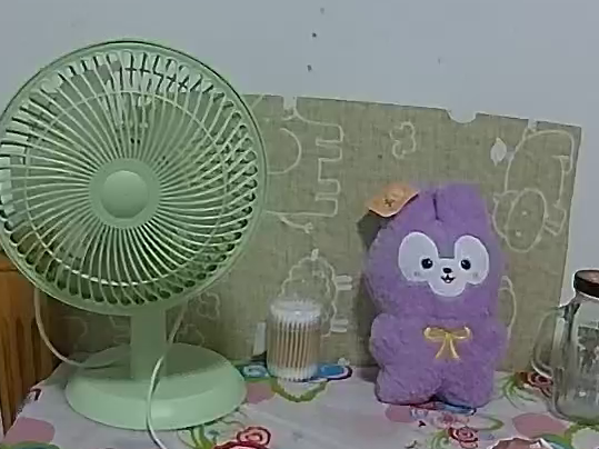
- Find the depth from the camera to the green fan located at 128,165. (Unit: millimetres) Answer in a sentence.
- In camera coordinates, the green fan located at 128,165 has a depth of 484 millimetres.
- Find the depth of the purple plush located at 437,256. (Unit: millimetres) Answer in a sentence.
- In camera coordinates, the purple plush located at 437,256 has a depth of 647 millimetres.
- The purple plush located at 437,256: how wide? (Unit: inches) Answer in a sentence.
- The purple plush located at 437,256 is approximately 4.9 inches in width.
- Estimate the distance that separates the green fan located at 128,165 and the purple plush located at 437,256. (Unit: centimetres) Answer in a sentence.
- Going straight from the green fan located at 128,165 to the purple plush located at 437,256 covers 31.8 centimetres.
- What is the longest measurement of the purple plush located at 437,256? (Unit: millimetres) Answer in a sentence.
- The object referred to as the purple plush located at 437,256 is roughly 213 millimetres long.
